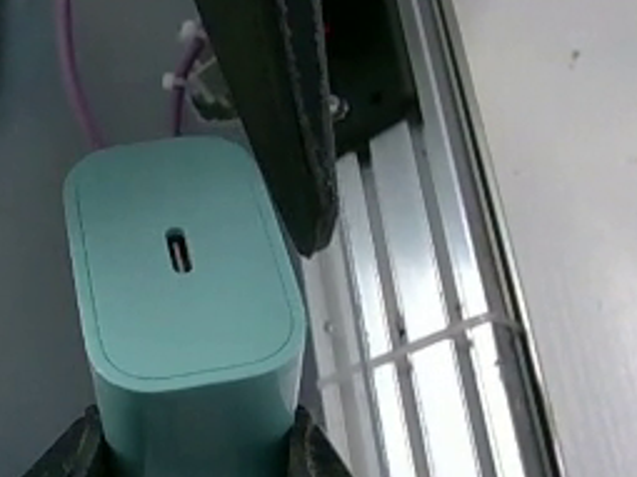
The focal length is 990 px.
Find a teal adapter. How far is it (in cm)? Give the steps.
Pixel: (191, 298)
Endpoints: (87, 355), (303, 314)
Size in pixels = sqrt((303 - 87)^2 + (355 - 314)^2) = 220 px
Real size ≈ 2.7 cm
Depth = focal length * real size / size in pixels = 990 * 2.7 / 220 = 12.2 cm
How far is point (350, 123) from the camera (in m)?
0.46
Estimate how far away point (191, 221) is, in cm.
13.3
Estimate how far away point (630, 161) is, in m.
0.36
